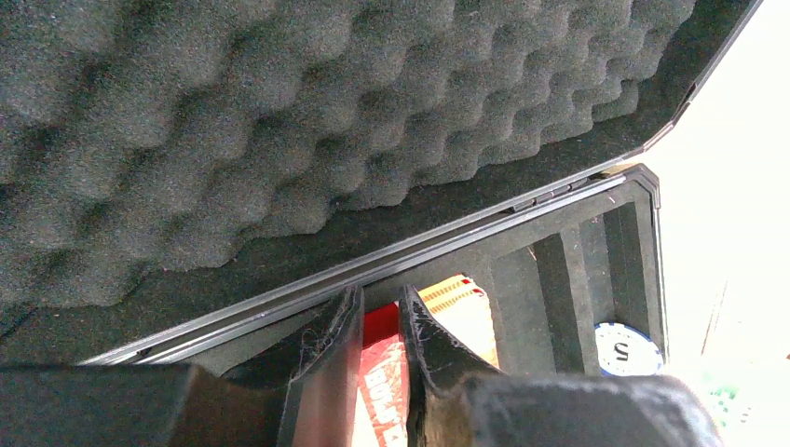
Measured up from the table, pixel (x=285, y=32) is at 3.4 inches.
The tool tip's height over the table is 2.3 inches.
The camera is 7.6 inches above the table.
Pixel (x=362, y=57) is 3.1 inches above the table.
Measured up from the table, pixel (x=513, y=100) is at 2.5 inches.
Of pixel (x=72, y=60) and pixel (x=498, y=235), pixel (x=498, y=235) is lower.
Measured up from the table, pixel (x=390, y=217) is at 2.0 inches.
